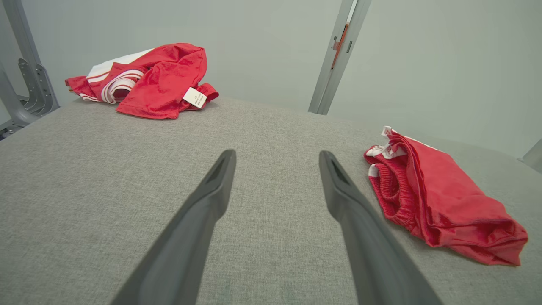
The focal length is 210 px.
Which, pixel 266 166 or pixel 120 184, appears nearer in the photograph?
pixel 120 184

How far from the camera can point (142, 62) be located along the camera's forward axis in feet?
1.185

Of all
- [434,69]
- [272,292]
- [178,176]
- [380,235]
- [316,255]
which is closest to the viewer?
[380,235]

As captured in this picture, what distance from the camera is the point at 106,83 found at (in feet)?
1.064

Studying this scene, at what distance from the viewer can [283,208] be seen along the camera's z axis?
218 mm

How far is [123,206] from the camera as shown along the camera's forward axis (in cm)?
18.9

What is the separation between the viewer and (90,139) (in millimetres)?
254

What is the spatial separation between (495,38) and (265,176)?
2.897ft

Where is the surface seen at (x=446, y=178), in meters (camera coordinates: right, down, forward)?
(0.214, 0.042, 0.245)

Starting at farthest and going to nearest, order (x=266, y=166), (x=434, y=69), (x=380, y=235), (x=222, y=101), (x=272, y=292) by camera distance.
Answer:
(x=434, y=69) → (x=222, y=101) → (x=266, y=166) → (x=272, y=292) → (x=380, y=235)

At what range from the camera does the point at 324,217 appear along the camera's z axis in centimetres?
21.8

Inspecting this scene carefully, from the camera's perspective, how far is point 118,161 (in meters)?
0.231

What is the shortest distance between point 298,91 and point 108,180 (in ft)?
2.047

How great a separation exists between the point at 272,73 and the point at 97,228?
0.629 metres

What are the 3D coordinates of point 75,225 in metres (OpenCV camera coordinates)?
(-0.167, 0.069, 0.168)

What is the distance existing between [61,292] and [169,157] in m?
0.147

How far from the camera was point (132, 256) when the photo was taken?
0.159 metres

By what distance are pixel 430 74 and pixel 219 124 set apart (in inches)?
29.10

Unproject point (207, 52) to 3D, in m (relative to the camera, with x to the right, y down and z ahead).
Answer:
(-0.202, -0.298, 0.659)

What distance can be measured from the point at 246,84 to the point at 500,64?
2.830 feet

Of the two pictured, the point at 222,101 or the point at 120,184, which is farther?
the point at 222,101

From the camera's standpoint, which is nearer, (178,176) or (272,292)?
(272,292)

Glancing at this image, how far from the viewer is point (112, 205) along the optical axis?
0.189m
